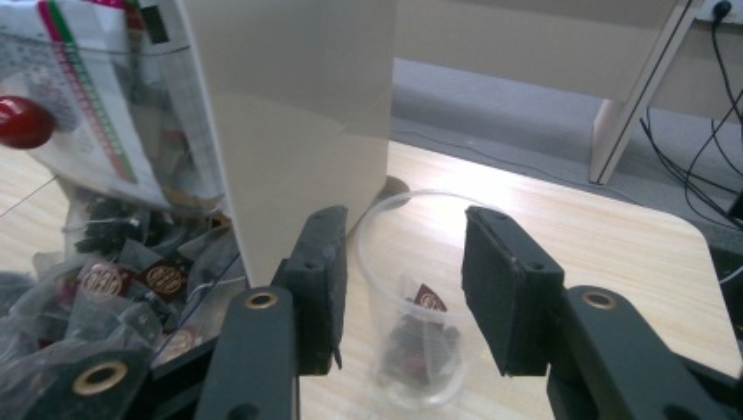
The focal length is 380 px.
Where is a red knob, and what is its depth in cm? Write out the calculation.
Pixel: (27, 119)
Opposite edges: (27, 100), (27, 147)
Apparent size = 147 − 100 = 47 px
True size ≈ 1.5 cm
Distance = focal length × true size ÷ apparent size = 380 × 1.5 ÷ 47 = 12.1 cm
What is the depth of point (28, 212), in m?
0.297
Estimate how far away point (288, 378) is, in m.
0.051
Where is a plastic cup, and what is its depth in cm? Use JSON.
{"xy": [414, 224], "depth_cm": 17.5}
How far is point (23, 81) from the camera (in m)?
0.122
